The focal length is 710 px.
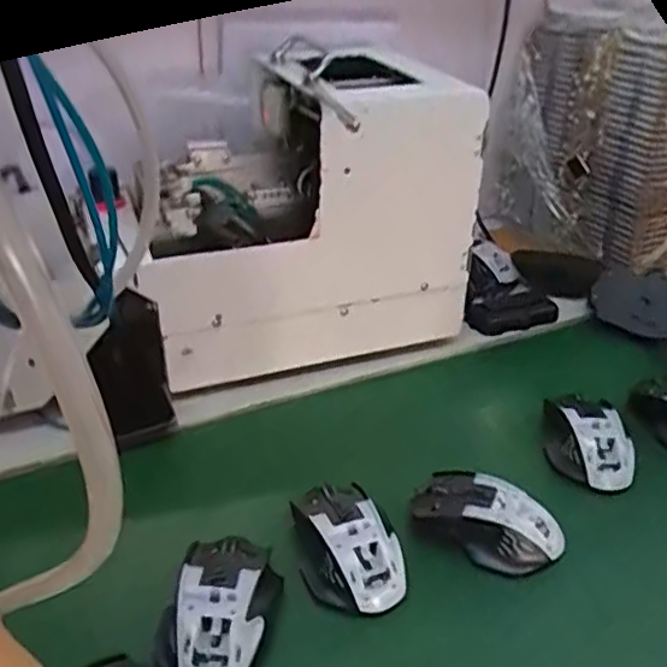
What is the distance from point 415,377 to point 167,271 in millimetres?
303

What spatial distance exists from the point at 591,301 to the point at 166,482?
1.753 ft

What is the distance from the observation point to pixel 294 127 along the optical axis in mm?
756

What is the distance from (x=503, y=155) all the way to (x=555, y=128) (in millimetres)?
81

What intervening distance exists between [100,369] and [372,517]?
0.471 meters

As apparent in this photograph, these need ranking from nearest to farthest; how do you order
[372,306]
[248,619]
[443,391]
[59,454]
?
[248,619]
[59,454]
[372,306]
[443,391]

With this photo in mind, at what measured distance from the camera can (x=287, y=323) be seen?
0.704m

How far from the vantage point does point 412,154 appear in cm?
65.9

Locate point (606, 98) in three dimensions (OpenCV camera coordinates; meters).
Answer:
(0.338, -0.291, 0.881)

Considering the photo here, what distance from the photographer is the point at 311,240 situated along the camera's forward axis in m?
0.668

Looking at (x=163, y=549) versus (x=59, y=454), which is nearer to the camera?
(x=163, y=549)

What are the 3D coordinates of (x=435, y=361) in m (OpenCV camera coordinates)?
(0.112, 0.031, 0.786)

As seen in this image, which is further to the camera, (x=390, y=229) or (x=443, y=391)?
(x=443, y=391)

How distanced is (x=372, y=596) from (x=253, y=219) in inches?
16.16

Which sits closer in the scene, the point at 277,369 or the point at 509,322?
the point at 277,369

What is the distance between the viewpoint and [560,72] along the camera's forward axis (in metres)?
0.966

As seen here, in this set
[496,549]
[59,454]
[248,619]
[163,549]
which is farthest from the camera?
[59,454]

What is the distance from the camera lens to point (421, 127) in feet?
2.128

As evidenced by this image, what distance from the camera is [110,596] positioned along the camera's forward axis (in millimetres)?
601

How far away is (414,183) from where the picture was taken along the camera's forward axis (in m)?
0.678

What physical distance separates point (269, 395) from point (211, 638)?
0.285 metres

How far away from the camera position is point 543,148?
3.244ft

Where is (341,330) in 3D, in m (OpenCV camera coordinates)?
(0.008, -0.003, 0.734)
